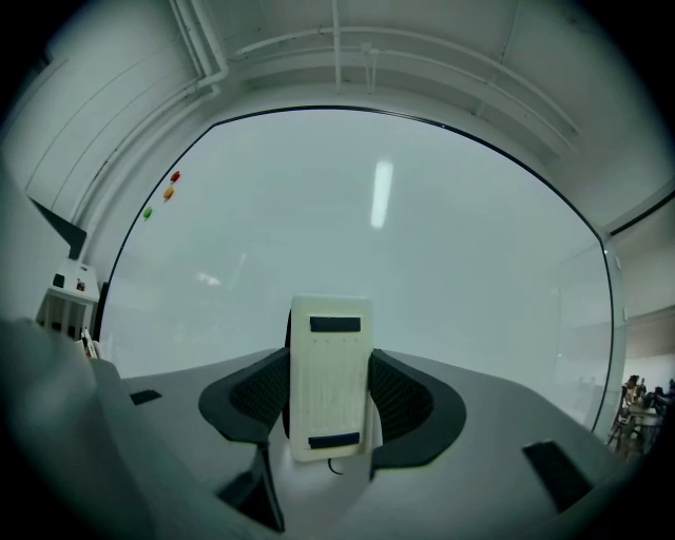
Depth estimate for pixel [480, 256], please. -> The distance from the camera to pixel [480, 256] is 13.8 cm.
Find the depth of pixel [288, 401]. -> From the viewpoint of this photo, pixel [288, 401] is 8.1 cm away.
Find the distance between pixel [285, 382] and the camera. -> Looking through the camera, pixel [285, 382] is about 8.3 cm away.
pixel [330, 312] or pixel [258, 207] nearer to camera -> Between pixel [258, 207] and pixel [330, 312], the nearer to the camera turns out to be pixel [330, 312].
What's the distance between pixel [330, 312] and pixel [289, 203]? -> Measured in 3D, the distance from pixel [330, 312] to pixel [289, 203] is 13.2 cm.
